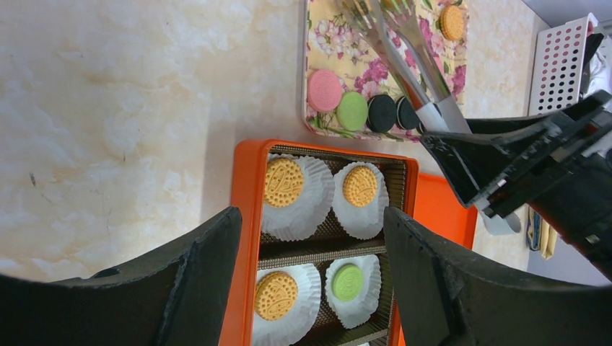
[request] With respect to the black cookie at pixel 381,104, does a rightward slide of the gripper in the camera image move it toward it or away from it?
[reply] toward it
[request] Placing cropped thumbnails of the paper cup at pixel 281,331 and the black cookie at pixel 381,104 side by side in their original left-to-right order, which would be at the right end, the paper cup or the black cookie at pixel 381,104?
[reply] the black cookie
